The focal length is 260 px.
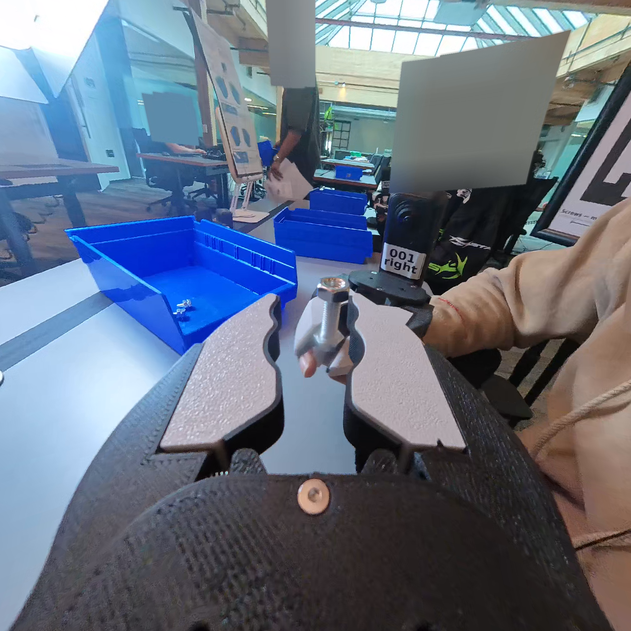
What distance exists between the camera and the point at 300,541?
4.4 cm

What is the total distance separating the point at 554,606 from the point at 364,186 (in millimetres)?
2989

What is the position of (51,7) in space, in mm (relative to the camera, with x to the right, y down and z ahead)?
(-363, -423, 364)

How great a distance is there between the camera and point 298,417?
0.936ft

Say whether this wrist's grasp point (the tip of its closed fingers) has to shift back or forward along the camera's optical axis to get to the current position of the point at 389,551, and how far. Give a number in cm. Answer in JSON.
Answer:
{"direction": "back", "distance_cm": 10.1}

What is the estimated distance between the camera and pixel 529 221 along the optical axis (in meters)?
2.69

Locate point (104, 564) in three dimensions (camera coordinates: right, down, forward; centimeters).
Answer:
(-3.3, 3.9, 4.1)

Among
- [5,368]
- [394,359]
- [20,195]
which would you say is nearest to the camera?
[394,359]

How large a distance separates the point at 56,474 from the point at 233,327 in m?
0.25

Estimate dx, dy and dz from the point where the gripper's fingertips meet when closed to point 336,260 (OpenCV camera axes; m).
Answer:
(0.062, -0.156, 0.645)

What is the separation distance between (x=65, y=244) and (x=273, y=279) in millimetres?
3024

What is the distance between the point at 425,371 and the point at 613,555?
0.23 metres

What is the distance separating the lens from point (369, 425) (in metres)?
0.07

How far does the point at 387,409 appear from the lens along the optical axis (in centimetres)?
7.1

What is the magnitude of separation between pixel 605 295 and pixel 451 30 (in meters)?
6.86

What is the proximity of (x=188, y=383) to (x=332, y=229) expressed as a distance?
0.71 metres

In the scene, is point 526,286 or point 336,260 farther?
point 336,260

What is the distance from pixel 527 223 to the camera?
2.77 metres

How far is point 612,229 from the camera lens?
27.7 centimetres

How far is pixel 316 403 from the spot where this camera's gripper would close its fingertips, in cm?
19.4

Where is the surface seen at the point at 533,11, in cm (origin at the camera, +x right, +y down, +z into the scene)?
(347.2, -484.8, 421.5)

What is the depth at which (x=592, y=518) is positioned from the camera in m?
0.20

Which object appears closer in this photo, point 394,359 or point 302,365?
point 394,359

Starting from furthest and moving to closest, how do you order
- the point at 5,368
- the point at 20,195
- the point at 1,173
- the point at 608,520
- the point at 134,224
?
the point at 20,195, the point at 1,173, the point at 134,224, the point at 5,368, the point at 608,520

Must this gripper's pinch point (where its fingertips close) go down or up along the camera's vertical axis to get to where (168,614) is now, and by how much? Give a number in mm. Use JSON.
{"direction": "down", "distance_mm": 51}

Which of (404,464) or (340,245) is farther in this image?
(340,245)

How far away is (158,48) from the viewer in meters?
4.67
